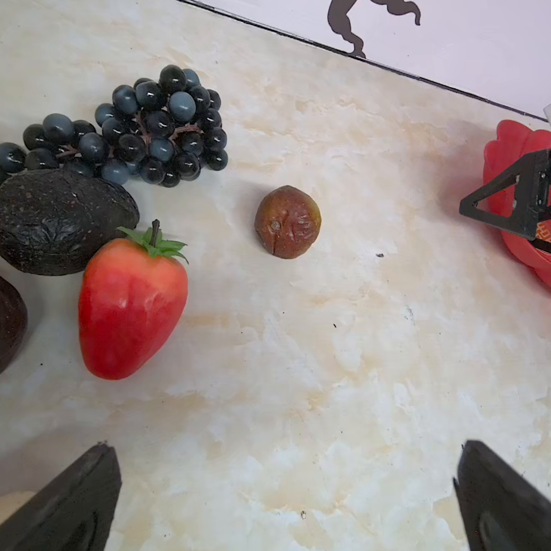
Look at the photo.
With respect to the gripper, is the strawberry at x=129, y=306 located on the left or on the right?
left
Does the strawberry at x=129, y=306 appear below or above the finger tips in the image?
above
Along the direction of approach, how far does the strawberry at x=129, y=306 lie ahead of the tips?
4.0 in
